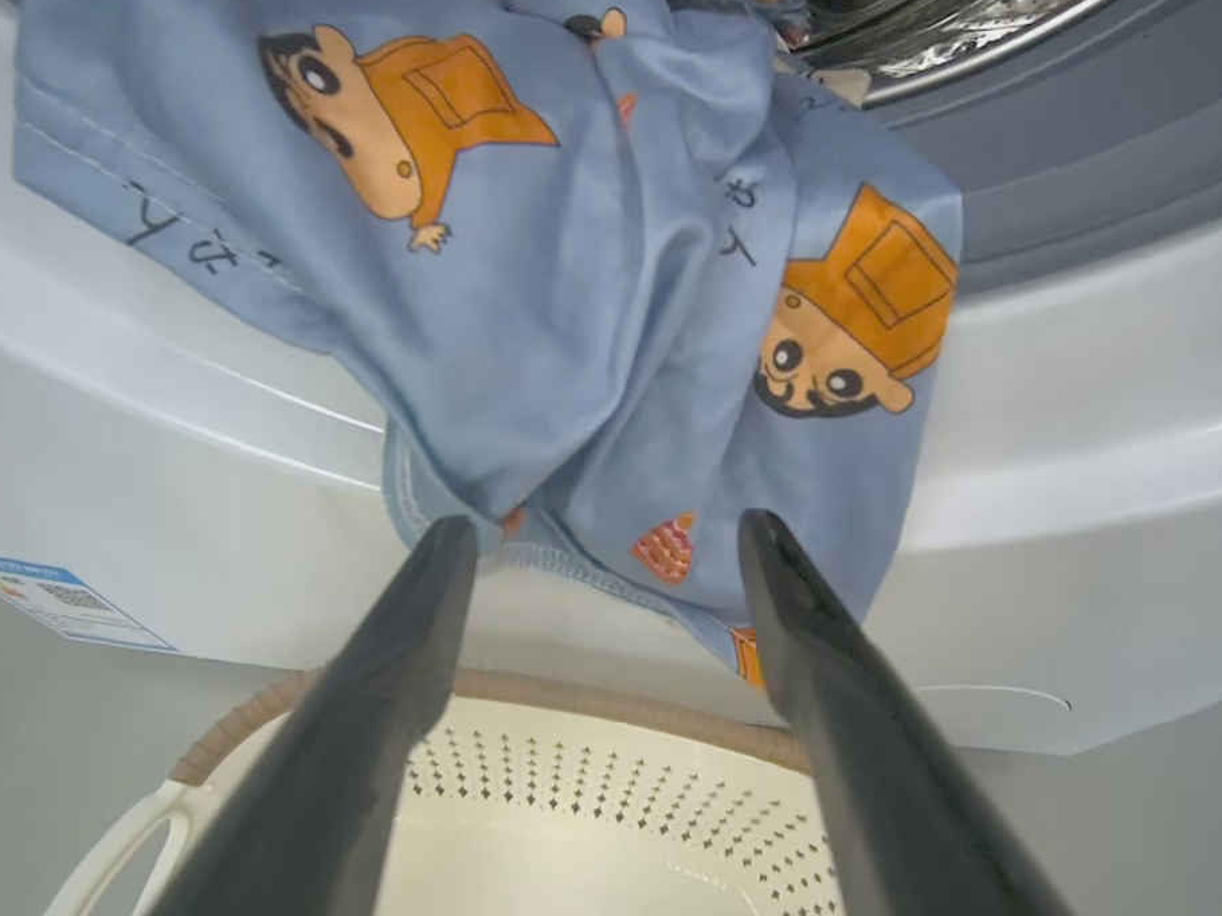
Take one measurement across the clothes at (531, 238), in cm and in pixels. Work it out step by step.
Physical span ≈ 17.9 cm
Endpoints: (18, 37), (932, 395)
Span in pixels = √((932 - 18)² + (395 - 37)²) = 982 px
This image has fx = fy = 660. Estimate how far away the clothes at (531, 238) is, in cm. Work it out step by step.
Distance from the camera = focal length · physical span / span in pixels = 660 · 17.9 / 982 = 12.0 cm
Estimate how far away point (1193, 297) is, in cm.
14.0
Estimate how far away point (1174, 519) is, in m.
0.173
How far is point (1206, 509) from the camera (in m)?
0.169
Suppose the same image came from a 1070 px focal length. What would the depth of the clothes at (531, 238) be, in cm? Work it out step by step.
Distance from the camera = focal length · physical span / span in pixels = 1070 · 17.9 / 982 = 19.5 cm
